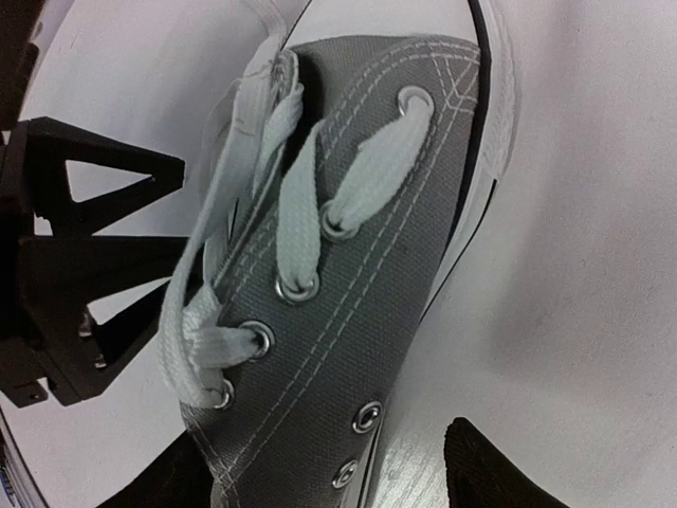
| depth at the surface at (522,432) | 10 cm |
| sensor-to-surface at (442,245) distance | 9 cm |
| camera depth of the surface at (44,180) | 13 cm |
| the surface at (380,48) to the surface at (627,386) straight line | 13 cm |
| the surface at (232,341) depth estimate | 8 cm |
